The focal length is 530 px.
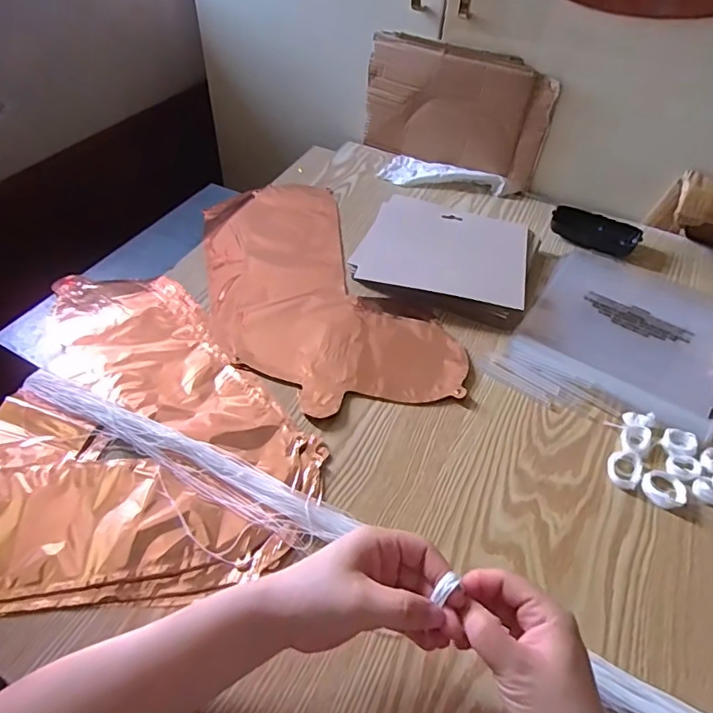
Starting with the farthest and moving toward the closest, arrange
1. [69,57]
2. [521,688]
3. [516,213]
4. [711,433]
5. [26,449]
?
[69,57]
[516,213]
[711,433]
[26,449]
[521,688]

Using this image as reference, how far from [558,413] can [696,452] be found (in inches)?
4.71

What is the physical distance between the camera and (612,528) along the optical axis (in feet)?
1.553

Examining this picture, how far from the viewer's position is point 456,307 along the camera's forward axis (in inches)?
24.87

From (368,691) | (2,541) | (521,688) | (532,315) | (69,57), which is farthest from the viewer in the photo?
(69,57)

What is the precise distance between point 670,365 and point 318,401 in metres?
0.382

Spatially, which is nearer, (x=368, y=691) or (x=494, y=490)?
(x=368, y=691)

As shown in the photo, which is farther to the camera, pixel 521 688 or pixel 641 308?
pixel 641 308

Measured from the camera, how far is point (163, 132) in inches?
43.11

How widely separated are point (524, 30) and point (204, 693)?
2.541ft

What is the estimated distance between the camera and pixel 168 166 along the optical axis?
113.1cm

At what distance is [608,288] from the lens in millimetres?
672

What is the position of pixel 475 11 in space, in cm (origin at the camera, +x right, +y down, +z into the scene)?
(15.7, -46.1, 67.8)

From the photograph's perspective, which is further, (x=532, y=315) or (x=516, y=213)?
(x=516, y=213)

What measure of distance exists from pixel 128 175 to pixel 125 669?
970 mm

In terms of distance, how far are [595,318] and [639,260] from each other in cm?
16.5

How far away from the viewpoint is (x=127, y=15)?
0.967 meters

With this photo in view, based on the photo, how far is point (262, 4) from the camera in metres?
1.026

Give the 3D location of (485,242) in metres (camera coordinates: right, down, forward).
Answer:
(0.164, -0.149, 0.680)

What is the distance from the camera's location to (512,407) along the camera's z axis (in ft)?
1.803

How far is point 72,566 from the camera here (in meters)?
0.435

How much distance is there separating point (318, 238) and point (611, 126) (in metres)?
0.423

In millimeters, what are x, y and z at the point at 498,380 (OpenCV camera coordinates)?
(146, 21, 569)
